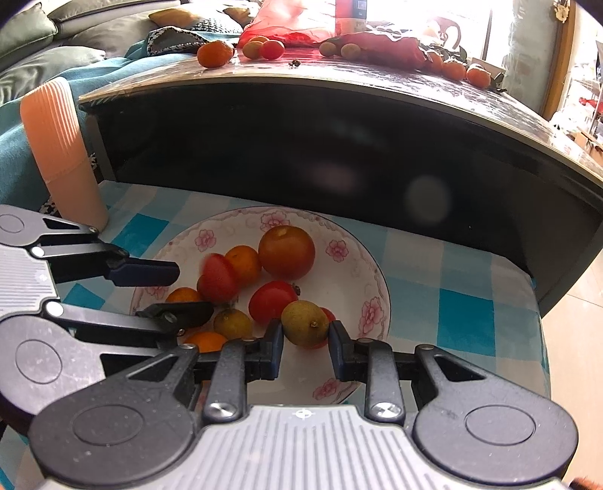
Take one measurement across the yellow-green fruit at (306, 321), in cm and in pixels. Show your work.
Actual size: about 2.3 cm
Opposite edges: (297, 345), (313, 303)
Size in pixels = sqrt((313 - 297)^2 + (345 - 303)^2) = 45 px
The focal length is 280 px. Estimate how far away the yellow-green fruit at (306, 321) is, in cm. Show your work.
Depth = focal length * actual size / size in pixels = 280 * 2.3 / 45 = 14.3 cm
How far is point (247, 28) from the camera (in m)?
0.492
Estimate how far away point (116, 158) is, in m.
0.304
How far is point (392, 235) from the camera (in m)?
0.255
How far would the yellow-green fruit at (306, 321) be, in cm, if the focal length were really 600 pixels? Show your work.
Depth = focal length * actual size / size in pixels = 600 * 2.3 / 45 = 30.7 cm
